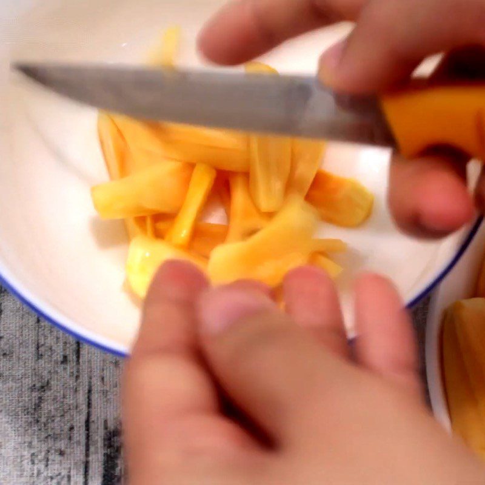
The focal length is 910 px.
delta depth the surface at (5, 146) vs the knife blade at (220, 99)? Use a full sentence.
From the viewpoint, the surface at (5, 146) is farther than the knife blade at (220, 99) by approximately 77 mm.
Can you tell how far the yellow fruit slice at (268, 160) is from the camera? Use a full sentence.
Looking through the camera, the yellow fruit slice at (268, 160) is about 346 mm away.
Let me know the depth of the surface at (292, 110). Use a full sentence.
The depth of the surface at (292, 110) is 279 mm.
What depth would a depth sensor at the camera report for the surface at (322, 362)? Use a full sentence.
Looking through the camera, the surface at (322, 362) is about 218 mm away.
